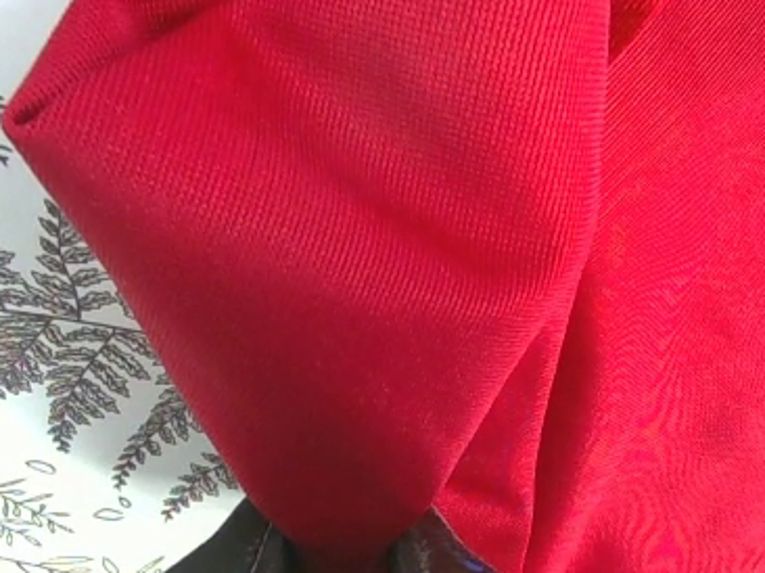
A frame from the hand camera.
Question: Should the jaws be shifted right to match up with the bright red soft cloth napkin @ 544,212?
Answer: yes

